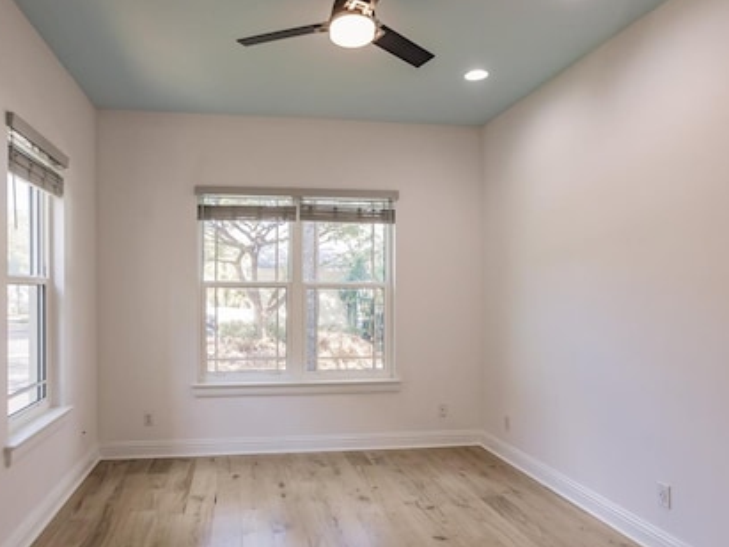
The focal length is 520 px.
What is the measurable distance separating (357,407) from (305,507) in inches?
53.2

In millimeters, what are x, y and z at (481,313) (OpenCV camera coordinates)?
(1023, 369, 4736)

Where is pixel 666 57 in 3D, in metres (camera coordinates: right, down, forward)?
(1.50, -1.07, 2.84)

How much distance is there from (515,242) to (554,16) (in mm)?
1732

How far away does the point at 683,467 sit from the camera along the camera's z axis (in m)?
2.63

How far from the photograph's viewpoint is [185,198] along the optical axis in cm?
415

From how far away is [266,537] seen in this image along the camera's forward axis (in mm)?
2715

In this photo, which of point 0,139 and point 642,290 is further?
point 642,290

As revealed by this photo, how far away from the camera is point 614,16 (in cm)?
297

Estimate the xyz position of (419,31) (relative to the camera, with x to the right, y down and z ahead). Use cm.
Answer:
(29, -134, 302)

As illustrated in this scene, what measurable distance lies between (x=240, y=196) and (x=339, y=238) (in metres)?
0.93

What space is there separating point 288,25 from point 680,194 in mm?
2198

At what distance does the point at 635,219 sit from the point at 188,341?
3.22 metres

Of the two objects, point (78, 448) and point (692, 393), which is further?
point (78, 448)

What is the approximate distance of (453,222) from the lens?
4.73m

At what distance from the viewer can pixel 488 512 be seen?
3202mm

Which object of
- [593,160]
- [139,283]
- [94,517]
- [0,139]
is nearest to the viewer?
[0,139]

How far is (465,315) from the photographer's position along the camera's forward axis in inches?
186

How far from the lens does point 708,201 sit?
2.58m

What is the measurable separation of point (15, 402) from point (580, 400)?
3.41 meters

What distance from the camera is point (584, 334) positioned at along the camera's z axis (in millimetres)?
3413

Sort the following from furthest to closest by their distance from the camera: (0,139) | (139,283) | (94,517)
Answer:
1. (139,283)
2. (94,517)
3. (0,139)

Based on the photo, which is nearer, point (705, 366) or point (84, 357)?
point (705, 366)
